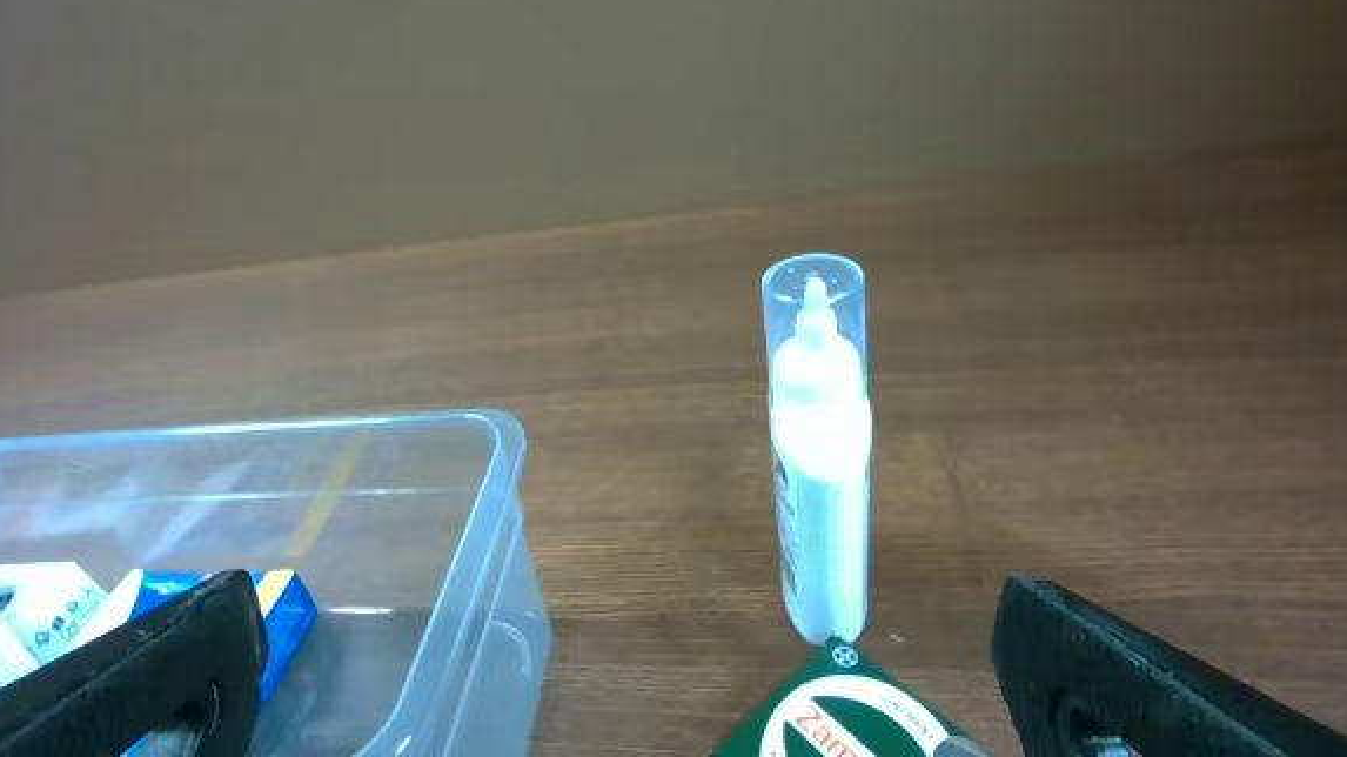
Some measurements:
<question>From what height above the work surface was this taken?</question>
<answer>~252 mm</answer>
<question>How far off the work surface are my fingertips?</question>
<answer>~173 mm</answer>
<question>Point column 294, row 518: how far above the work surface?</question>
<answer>~48 mm</answer>
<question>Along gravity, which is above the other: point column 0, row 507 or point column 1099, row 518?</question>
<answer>point column 0, row 507</answer>
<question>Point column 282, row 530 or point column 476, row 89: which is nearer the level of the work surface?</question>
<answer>point column 282, row 530</answer>
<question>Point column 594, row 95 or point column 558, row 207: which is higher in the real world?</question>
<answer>point column 594, row 95</answer>
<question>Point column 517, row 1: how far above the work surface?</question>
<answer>~174 mm</answer>
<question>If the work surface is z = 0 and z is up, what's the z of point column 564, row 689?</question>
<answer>~0 mm</answer>
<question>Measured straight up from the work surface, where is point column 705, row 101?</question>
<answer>~85 mm</answer>
